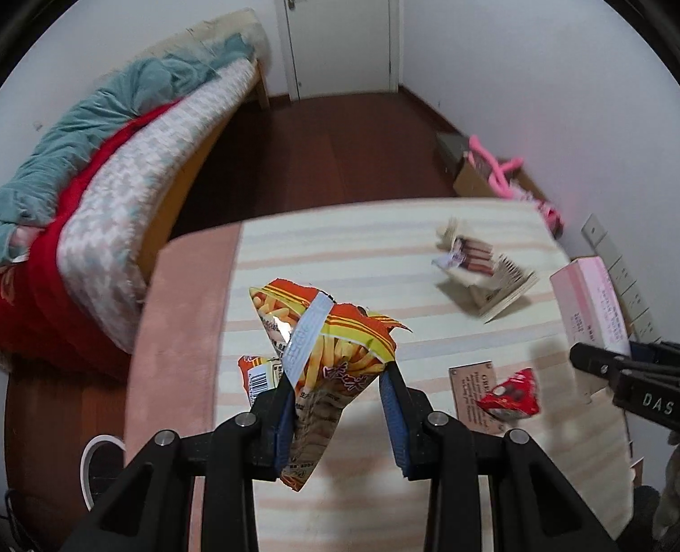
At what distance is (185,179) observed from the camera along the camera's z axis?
2.195 feet

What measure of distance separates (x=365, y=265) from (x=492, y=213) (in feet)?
0.738

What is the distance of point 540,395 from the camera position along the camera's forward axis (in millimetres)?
211

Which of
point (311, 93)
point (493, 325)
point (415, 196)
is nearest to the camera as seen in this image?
point (493, 325)

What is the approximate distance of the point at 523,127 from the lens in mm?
787

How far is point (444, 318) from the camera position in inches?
10.75

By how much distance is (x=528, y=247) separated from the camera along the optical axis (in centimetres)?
32.6

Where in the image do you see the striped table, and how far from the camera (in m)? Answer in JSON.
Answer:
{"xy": [383, 242], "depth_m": 0.339}

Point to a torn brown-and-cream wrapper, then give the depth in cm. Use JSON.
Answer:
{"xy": [482, 269], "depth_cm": 24.4}

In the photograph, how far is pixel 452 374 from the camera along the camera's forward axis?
23.6 cm

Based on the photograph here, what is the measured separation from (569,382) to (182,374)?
43.5 centimetres

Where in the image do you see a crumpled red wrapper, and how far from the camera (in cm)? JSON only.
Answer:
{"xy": [513, 395], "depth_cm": 18.8}

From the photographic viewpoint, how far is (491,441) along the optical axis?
0.063 m

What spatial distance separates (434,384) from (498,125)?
3.989ft

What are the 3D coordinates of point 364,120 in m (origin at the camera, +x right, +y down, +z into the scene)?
(0.153, -1.009, 1.573)

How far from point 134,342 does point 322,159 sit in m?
1.150

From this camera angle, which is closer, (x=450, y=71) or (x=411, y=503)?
(x=411, y=503)

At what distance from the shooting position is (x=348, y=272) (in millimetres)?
315

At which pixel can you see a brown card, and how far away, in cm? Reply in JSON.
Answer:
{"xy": [473, 395], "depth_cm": 22.2}

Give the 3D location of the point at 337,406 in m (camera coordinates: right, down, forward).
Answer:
(-0.001, 0.053, 0.104)

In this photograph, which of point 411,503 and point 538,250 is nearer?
point 411,503

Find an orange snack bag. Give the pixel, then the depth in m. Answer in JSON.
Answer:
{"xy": [333, 350], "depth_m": 0.093}

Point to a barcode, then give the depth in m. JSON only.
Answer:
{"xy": [259, 377], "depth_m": 0.121}
